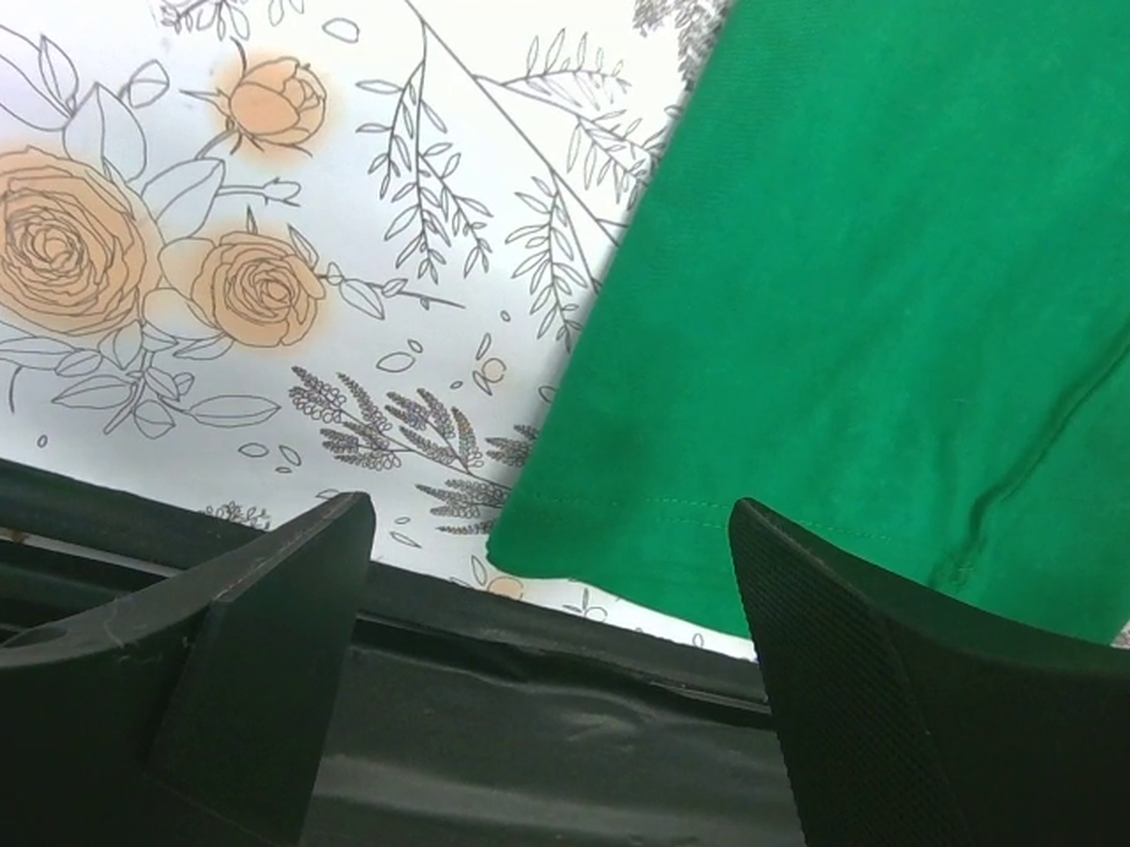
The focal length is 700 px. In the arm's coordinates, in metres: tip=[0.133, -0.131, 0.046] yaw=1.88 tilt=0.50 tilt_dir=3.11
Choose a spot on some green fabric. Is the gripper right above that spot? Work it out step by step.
Green fabric: pixel (857, 327)
Going straight down, the gripper lands at: (523, 451)
Offset right in the image ≈ 0.088 m
Offset up in the image ≈ 0.030 m
Image right, in the arm's axes = (cos(yaw), sin(yaw)) = (cos(1.88), sin(1.88)) = (-0.304, 0.953)
Image up, in the arm's axes = (-sin(yaw), cos(yaw)) = (-0.953, -0.304)
Move = offset right × image right + offset up × image up = 0.088 × (-0.304, 0.953) + 0.030 × (-0.953, -0.304) = (-0.055, 0.075) m
New position = tip + move = (0.133, -0.131) + (-0.055, 0.075) = (0.078, -0.056) m
Distance to move = √((-0.055)² + 0.075²) = 0.093 m
Lined up (within 0.02 m)? 0.093 ≥ 0.02, so no
